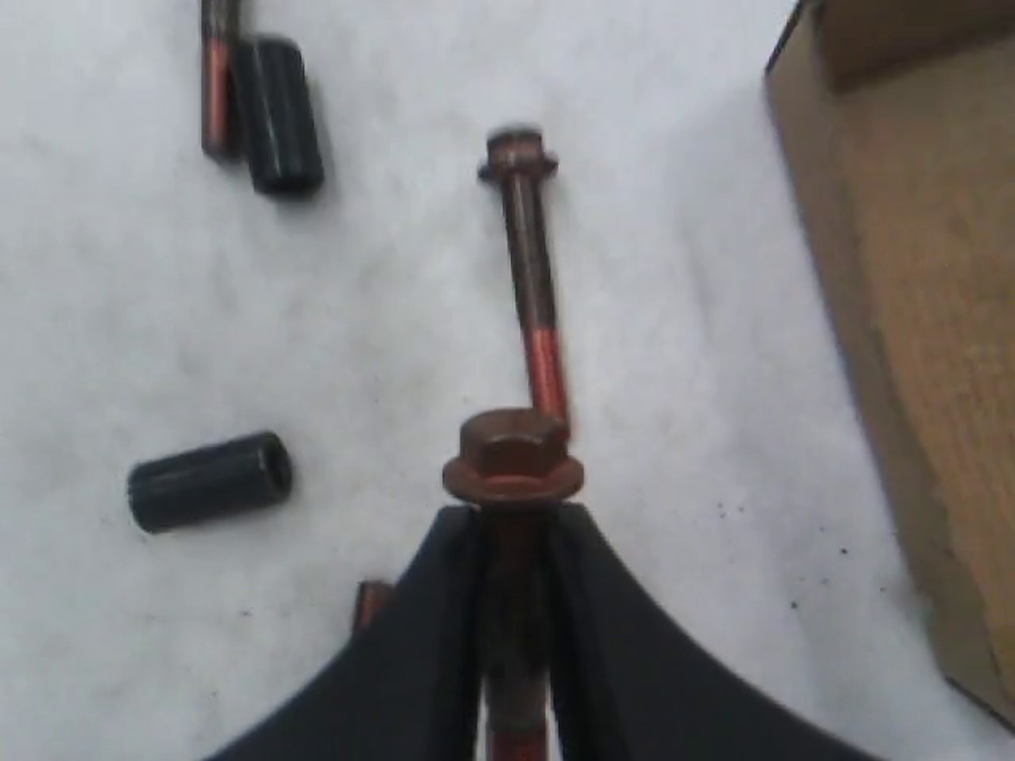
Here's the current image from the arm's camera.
the bolt camera distance (centimeters): 10
the rust-red hex-head metal bolts camera distance (centimeters): 19
the tabletop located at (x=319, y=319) camera distance (centimeters): 20
the short black cylindrical sleeves camera distance (centimeters): 19
width of the short black cylindrical sleeves (centimeters): 2
